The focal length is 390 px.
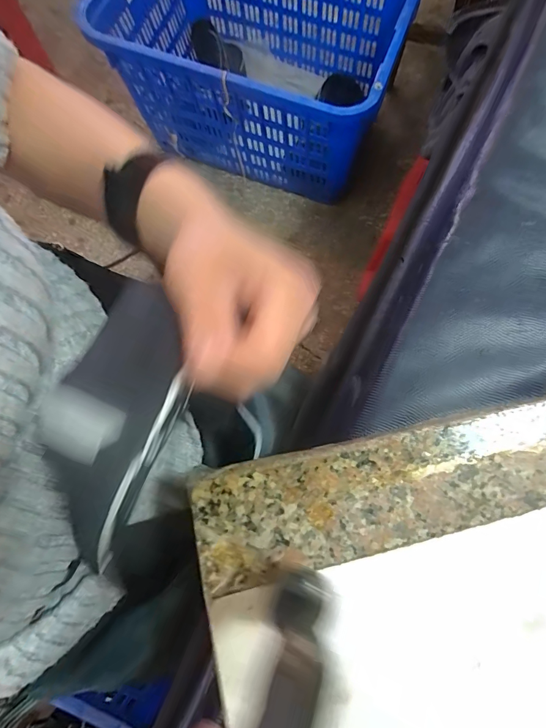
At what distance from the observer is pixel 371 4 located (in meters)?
0.905

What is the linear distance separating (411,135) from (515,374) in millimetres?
1132

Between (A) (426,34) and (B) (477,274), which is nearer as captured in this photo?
(B) (477,274)

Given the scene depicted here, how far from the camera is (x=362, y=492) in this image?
0.208 m

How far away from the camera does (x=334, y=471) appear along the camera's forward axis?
0.212 metres

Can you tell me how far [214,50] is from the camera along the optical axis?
112.3cm

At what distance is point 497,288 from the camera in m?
0.241

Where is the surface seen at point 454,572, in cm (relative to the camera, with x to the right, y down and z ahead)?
(9.8, 11.1, 19.4)

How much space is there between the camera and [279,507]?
211 mm

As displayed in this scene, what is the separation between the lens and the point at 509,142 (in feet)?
0.884

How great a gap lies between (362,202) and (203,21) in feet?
2.134

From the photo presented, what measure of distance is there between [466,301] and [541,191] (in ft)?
0.336

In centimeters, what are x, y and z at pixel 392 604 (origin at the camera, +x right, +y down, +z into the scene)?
(6.3, 12.4, 19.2)

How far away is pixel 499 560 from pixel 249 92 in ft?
2.987

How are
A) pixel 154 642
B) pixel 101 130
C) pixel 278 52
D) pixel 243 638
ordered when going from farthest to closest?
1. pixel 278 52
2. pixel 154 642
3. pixel 101 130
4. pixel 243 638

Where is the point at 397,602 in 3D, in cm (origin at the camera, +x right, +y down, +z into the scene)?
(6.6, 12.4, 19.2)

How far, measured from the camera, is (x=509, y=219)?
0.252 meters

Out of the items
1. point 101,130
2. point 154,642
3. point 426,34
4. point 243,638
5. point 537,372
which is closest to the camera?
point 243,638

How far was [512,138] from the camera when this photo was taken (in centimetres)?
27.0

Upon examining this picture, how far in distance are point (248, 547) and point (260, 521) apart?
0.56 inches

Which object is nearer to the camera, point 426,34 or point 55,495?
point 55,495

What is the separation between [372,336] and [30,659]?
0.333m

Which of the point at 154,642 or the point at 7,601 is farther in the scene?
the point at 154,642
